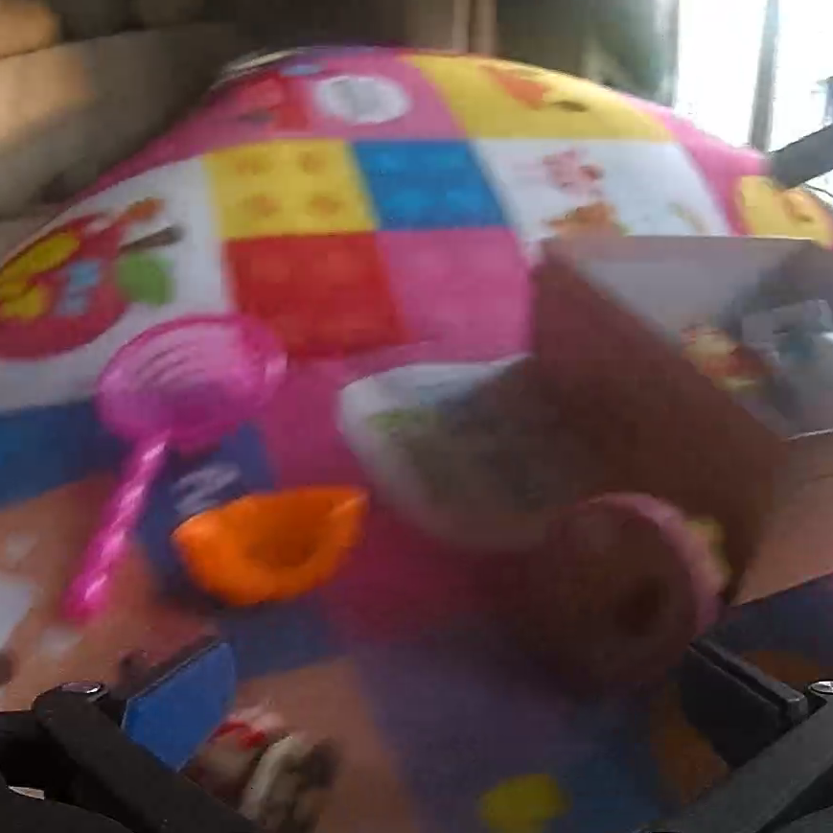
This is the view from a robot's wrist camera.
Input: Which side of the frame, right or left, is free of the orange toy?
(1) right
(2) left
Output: 1
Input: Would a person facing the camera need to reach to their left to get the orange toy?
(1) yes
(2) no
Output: 2
